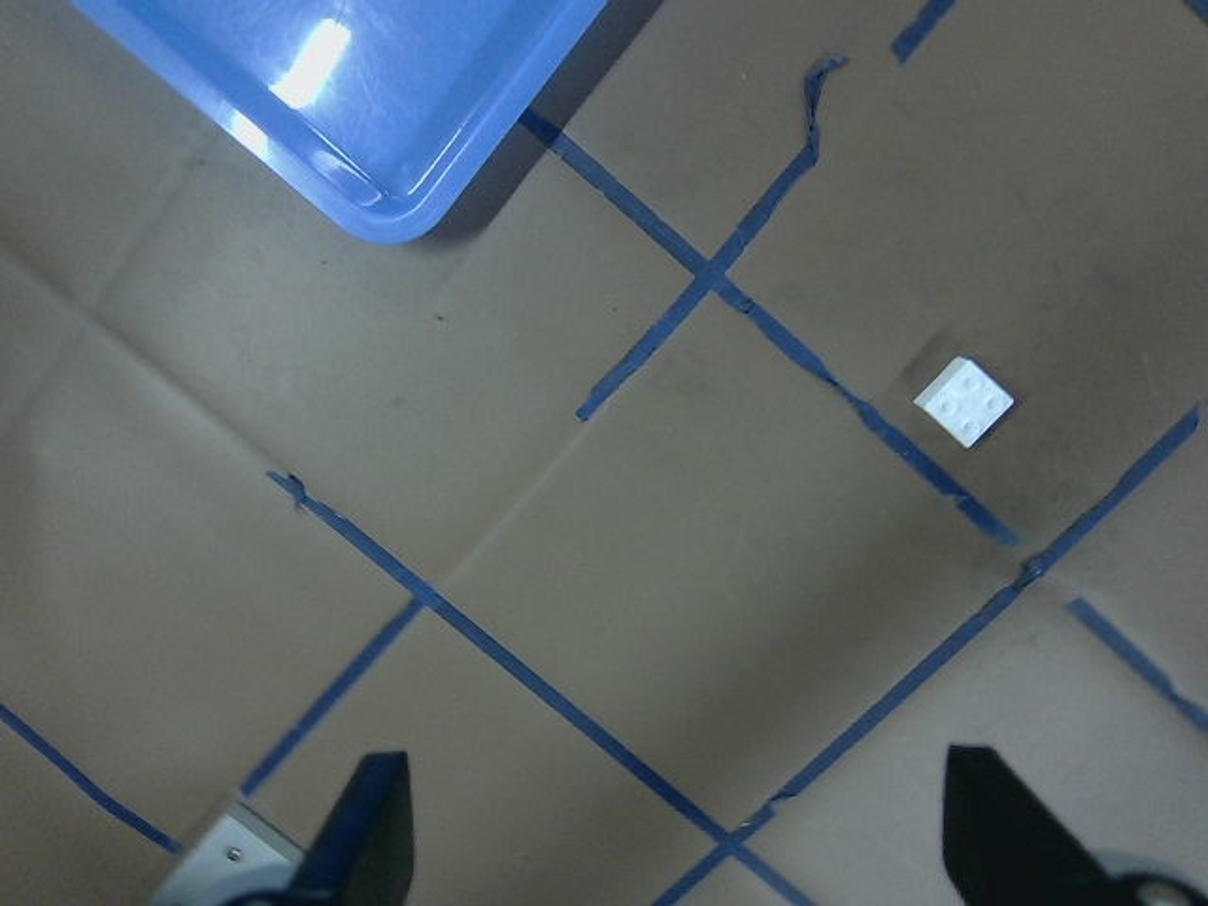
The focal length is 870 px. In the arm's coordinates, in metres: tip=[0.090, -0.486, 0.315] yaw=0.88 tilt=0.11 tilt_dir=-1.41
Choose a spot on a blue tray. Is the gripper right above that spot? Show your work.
Blue tray: pixel (374, 102)
Where the gripper would land: (674, 456)
Gap right in the picture: about -0.153 m
Gap up in the picture: about 0.185 m
Picture right, in the arm's axes = (cos(yaw), sin(yaw)) = (cos(0.88), sin(0.88)) = (0.637, 0.771)
Picture up, in the arm's axes = (-sin(yaw), cos(yaw)) = (-0.771, 0.637)
Move = gap right * picture right + gap up * picture up = -0.153 * (0.637, 0.771) + 0.185 * (-0.771, 0.637) = (-0.240, 0.000) m
New position = tip + move = (0.090, -0.486) + (-0.240, 0.000) = (-0.150, -0.486) m
Distance to move = sqrt((-0.240)^2 + 0.000^2) = 0.240 m
Lined up (within 0.02 m)? 0.240 >= 0.02, so no
